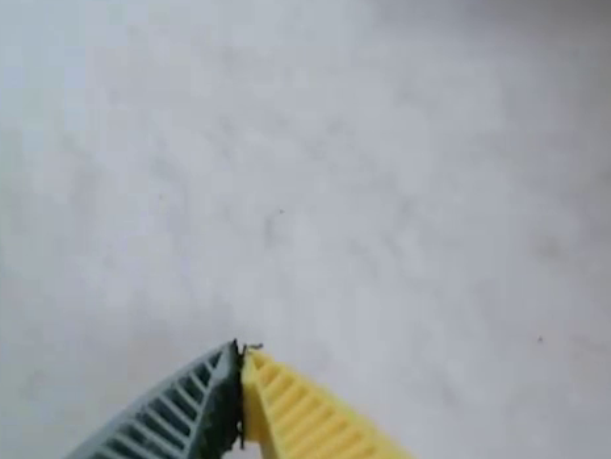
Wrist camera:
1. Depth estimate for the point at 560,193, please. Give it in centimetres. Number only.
19.0
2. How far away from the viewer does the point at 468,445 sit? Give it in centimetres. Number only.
16.9
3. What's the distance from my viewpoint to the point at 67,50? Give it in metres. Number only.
0.247
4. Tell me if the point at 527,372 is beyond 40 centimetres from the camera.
nope
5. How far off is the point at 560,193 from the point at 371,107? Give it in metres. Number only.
0.069
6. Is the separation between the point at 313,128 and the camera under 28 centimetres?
yep
